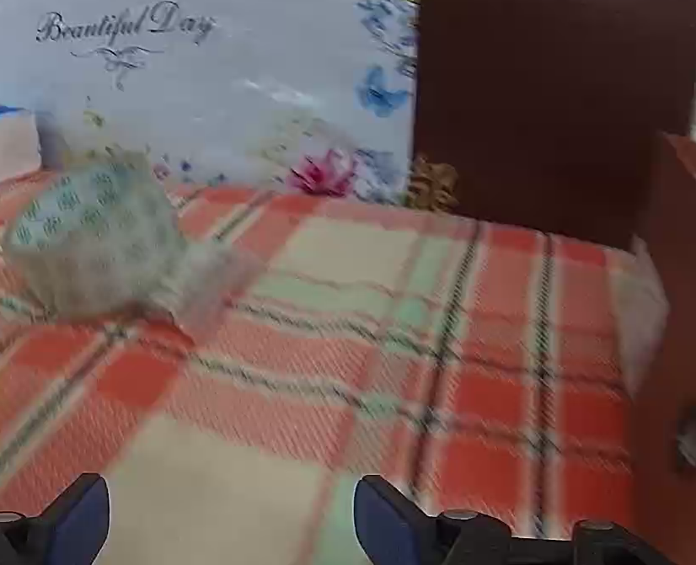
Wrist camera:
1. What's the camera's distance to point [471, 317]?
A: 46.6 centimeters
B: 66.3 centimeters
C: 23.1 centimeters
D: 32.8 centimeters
D
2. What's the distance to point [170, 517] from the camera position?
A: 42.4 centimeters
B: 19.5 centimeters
B
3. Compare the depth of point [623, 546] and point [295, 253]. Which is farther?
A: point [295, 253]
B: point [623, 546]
A
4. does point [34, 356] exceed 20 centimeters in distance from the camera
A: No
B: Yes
B
